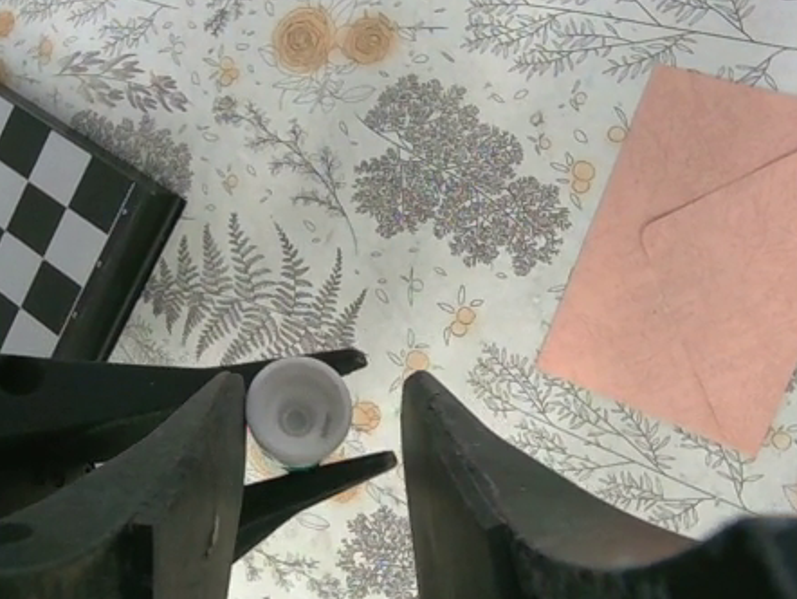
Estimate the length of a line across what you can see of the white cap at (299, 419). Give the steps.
True span: about 2.1 cm
Opposite edges: (299, 358), (299, 468)
Span in pixels = 468 - 358 = 110 px
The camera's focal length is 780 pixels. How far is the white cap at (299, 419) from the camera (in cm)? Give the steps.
Distance = focal length * true span / span in pixels = 780 * 2.1 / 110 = 14.9 cm
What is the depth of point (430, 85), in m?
0.43
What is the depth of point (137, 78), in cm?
50.1
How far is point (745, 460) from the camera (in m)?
0.37
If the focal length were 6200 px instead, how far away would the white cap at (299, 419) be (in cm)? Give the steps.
Distance = focal length * true span / span in pixels = 6200 * 2.1 / 110 = 118.4 cm
